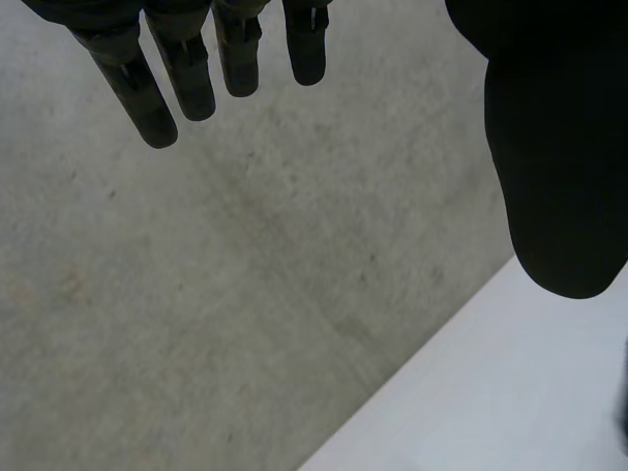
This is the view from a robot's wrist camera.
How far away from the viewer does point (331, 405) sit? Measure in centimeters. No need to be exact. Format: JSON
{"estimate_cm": 62}
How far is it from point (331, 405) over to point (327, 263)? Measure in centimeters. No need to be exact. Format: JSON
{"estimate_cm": 22}
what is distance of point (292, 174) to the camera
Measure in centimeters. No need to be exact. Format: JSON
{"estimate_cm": 68}
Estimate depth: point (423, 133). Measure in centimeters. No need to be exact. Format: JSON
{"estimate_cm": 76}
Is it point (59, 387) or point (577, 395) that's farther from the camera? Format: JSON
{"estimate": "point (59, 387)"}
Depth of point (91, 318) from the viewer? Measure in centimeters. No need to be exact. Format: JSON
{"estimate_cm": 57}
